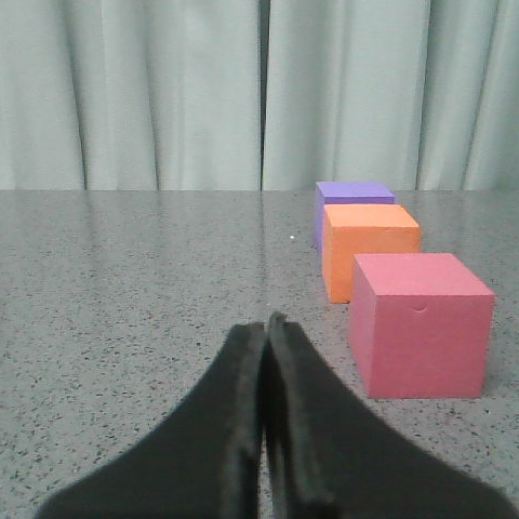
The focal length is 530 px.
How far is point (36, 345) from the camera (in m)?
0.336
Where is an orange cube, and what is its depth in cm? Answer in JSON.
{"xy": [356, 227], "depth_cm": 37.4}
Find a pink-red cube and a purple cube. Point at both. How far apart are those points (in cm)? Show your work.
Pink-red cube: at (421, 308), depth ≈ 26.5 cm
Purple cube: at (330, 191), depth ≈ 47.0 cm
Offset in the image plane ≈ 7.8 cm
Depth offset = 47.0 - 26.5 = 20.5 cm
Straight-line distance = √(offset in the image plane² + depth offset²) = √(7.8² + 20.5²) = 21.9 cm
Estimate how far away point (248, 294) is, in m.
0.405
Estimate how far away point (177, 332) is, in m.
0.350
